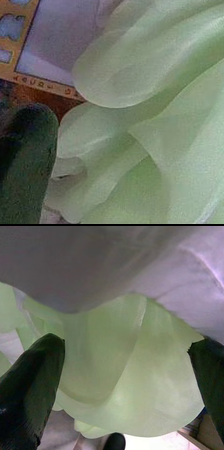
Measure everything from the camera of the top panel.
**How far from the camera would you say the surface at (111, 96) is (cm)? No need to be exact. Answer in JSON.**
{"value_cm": 21}

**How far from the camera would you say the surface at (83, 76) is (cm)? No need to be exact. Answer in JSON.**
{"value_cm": 22}

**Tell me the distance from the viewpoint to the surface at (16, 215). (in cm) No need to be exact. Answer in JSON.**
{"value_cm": 8}

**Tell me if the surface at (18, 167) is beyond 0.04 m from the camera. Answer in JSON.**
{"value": true}

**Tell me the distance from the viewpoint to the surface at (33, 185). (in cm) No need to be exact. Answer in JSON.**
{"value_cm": 9}

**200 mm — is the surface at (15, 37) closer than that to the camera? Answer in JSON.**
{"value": false}

